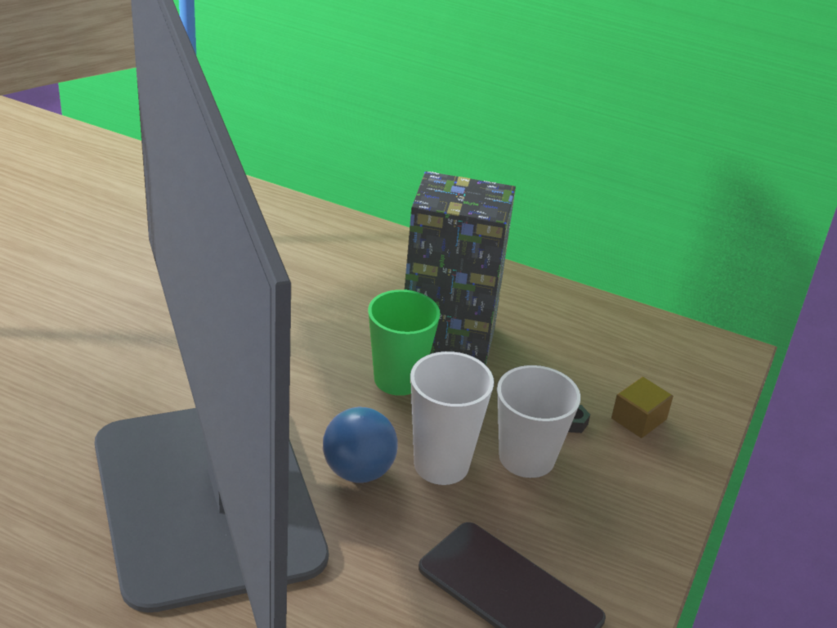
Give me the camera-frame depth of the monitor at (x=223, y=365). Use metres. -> 0.790
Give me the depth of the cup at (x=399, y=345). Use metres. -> 1.114
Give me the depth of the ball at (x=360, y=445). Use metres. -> 1.023
